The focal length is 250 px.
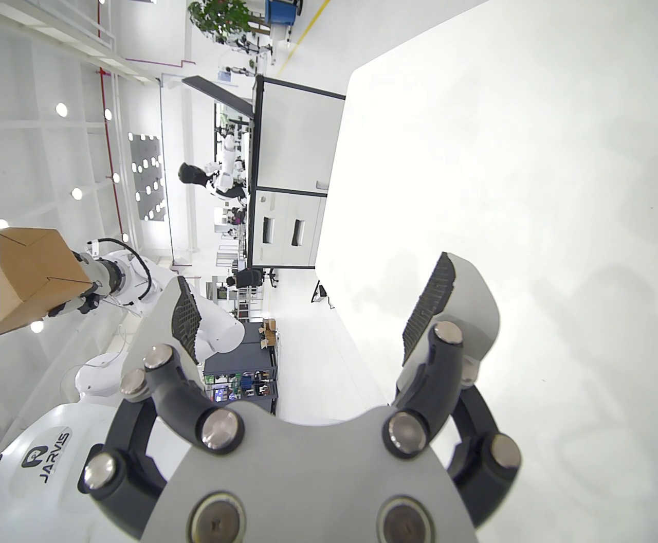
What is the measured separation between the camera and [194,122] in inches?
223.09

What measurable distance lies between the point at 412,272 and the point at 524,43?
304 mm

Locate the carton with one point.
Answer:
[31, 273]

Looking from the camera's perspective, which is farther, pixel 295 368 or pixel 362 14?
pixel 295 368

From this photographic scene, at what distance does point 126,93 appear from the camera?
5.401 meters

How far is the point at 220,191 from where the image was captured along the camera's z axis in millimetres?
2055

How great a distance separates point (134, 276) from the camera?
46.2 centimetres

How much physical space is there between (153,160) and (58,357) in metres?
4.579

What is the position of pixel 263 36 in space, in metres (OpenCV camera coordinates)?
(-1.111, -4.906, 5.018)

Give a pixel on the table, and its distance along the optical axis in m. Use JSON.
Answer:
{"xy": [514, 154], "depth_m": 0.241}

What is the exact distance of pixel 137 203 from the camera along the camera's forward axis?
613.1 centimetres

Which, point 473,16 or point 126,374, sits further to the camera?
point 473,16

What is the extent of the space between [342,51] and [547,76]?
2749 millimetres

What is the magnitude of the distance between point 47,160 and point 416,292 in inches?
267.02

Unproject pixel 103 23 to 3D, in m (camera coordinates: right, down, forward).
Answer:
(-4.601, -5.280, 4.730)

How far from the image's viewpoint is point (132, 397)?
7.1 cm

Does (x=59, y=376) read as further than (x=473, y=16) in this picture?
Yes

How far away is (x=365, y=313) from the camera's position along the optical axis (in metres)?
0.531

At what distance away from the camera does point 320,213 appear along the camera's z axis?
1.077 m
